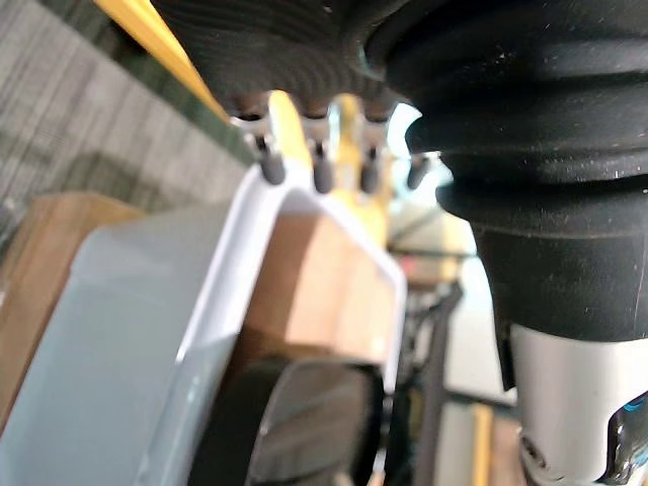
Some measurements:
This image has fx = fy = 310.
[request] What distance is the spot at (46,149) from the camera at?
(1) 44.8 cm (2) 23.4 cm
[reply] (1)
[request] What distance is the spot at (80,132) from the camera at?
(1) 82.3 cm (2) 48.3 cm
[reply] (2)
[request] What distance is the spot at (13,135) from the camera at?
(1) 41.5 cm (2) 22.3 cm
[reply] (1)
